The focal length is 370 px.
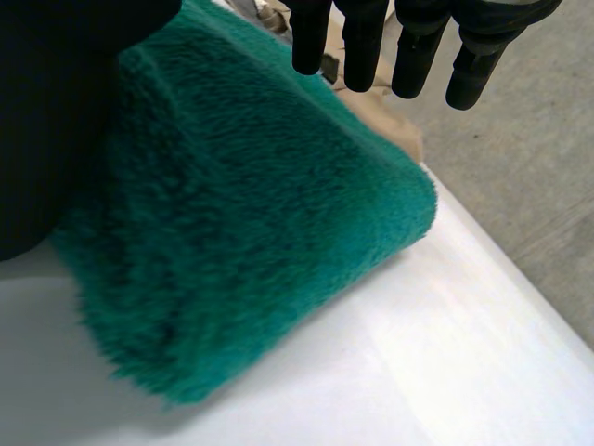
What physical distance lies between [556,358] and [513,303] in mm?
58

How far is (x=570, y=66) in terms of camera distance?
584 mm

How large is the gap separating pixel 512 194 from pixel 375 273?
531 millimetres

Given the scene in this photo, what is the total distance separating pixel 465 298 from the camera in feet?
0.879

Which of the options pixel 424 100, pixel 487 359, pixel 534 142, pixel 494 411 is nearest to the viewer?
pixel 494 411

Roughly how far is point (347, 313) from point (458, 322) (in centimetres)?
10.4

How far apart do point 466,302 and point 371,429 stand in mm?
170

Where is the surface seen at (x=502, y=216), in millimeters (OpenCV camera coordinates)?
(357, -5, 620)

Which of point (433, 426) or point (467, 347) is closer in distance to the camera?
point (433, 426)

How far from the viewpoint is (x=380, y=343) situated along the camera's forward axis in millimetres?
162

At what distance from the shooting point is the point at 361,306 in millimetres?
173

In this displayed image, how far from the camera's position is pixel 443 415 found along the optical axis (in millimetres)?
152

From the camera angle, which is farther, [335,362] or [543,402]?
[543,402]

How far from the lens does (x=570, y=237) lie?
0.553 meters

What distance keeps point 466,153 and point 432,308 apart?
54.7 centimetres

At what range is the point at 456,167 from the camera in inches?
27.04

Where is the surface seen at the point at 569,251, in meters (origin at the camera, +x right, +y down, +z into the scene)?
(0.420, 0.048, 0.551)

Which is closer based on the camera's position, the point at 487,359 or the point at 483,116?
the point at 487,359

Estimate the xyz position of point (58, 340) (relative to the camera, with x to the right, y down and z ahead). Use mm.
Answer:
(-61, 31, 93)

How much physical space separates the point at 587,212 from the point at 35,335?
68.0 cm

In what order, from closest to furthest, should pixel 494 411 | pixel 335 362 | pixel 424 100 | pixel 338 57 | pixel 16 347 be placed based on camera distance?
pixel 16 347 → pixel 335 362 → pixel 494 411 → pixel 338 57 → pixel 424 100

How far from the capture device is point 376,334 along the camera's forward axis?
164 millimetres

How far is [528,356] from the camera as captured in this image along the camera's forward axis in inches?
10.82
